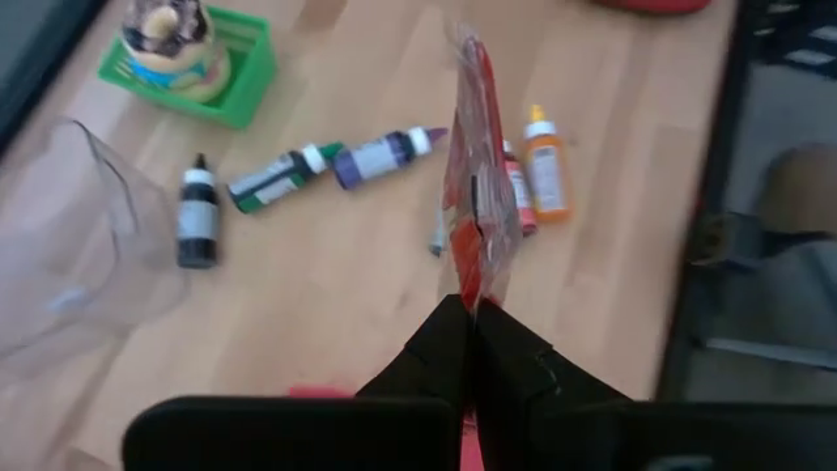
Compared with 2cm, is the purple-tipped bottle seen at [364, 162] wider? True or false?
true
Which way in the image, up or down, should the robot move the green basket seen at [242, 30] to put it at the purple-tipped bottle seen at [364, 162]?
down
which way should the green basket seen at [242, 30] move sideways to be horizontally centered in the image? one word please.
right
